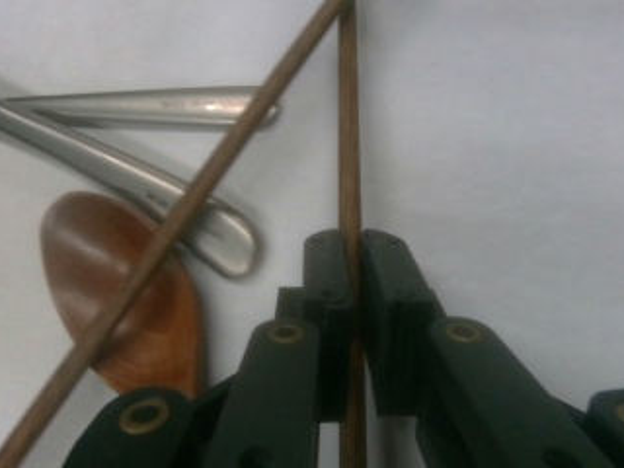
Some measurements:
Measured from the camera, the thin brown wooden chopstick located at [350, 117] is 123 mm away.
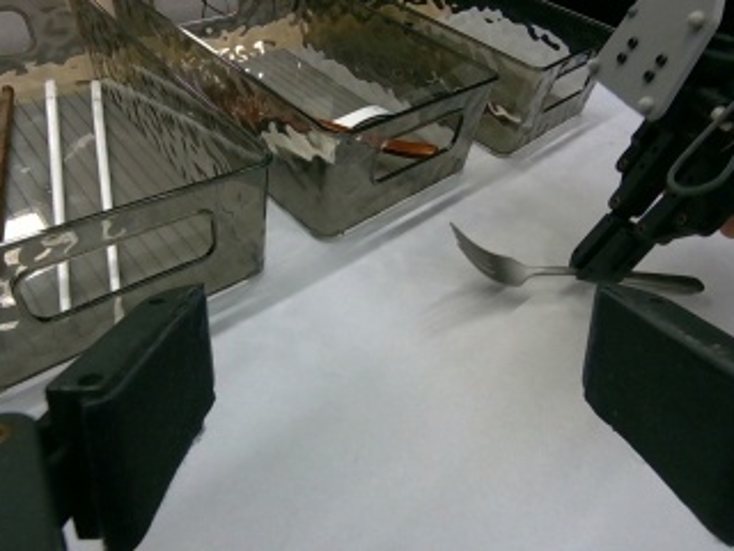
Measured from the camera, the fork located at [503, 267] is 297 mm away.
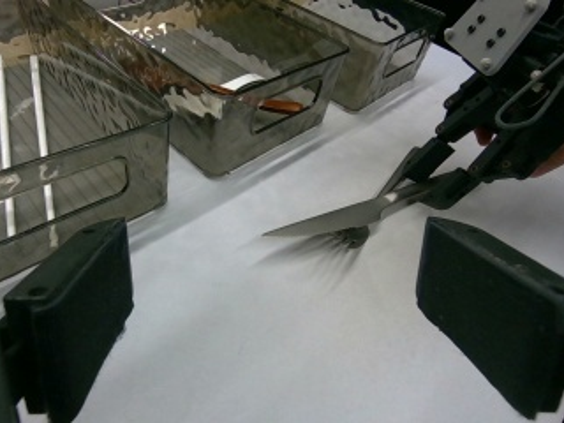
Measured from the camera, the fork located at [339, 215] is 283 mm away.
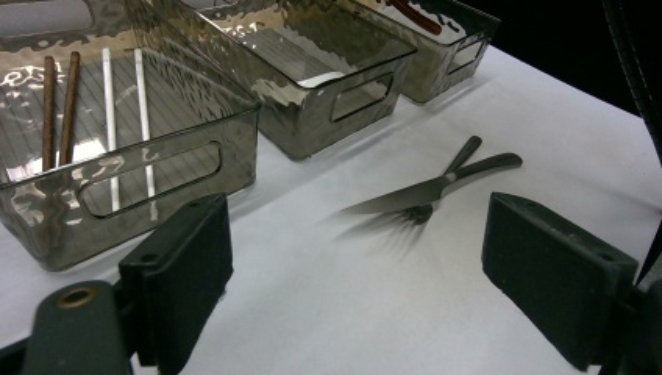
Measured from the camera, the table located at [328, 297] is 227 mm away.
